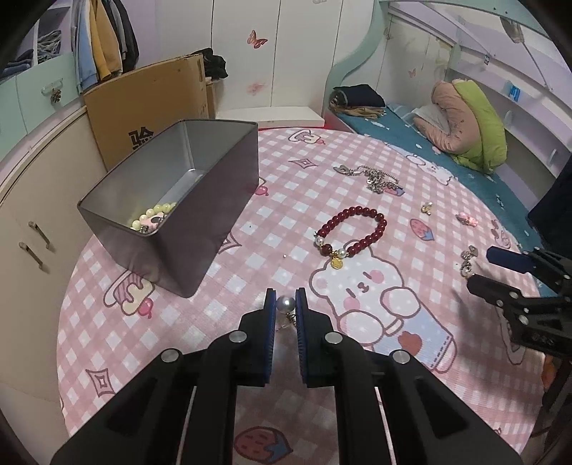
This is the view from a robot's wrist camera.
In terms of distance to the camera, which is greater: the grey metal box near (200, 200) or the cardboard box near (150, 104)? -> The cardboard box.
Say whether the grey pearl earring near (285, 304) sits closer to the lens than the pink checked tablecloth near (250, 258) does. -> Yes.
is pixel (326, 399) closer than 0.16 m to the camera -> Yes.
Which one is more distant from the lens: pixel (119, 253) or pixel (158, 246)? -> Pixel (119, 253).
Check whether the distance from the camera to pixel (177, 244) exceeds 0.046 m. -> Yes.
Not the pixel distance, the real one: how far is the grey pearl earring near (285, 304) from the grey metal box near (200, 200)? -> 0.081 m.
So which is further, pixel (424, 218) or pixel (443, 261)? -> Pixel (424, 218).
